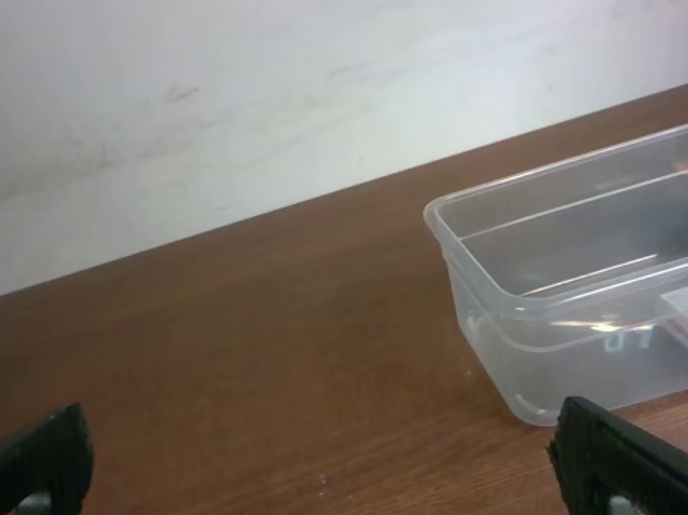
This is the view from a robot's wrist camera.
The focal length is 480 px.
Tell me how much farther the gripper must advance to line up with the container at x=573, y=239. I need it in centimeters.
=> 24.8 cm.
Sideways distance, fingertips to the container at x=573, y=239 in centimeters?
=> Right: 17.9 cm.
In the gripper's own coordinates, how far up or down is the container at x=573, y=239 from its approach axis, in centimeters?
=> Down: 7.0 cm.
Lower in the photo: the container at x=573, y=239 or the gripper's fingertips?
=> The gripper's fingertips.
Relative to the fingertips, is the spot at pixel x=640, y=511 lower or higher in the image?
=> Lower.
